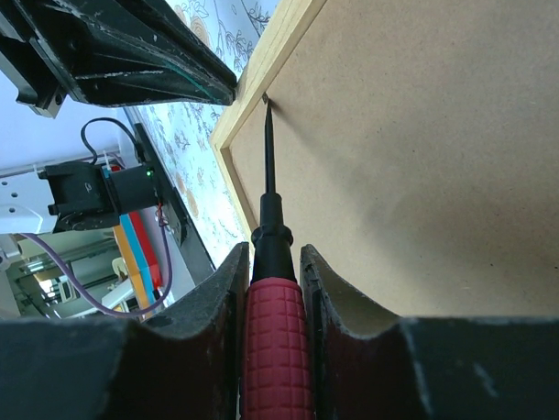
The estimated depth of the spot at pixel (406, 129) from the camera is 4.9 in.
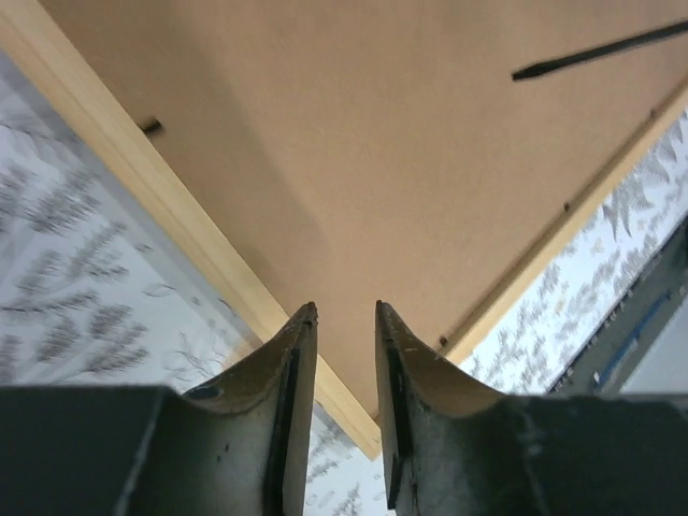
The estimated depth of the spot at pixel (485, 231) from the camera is 9.8 in.
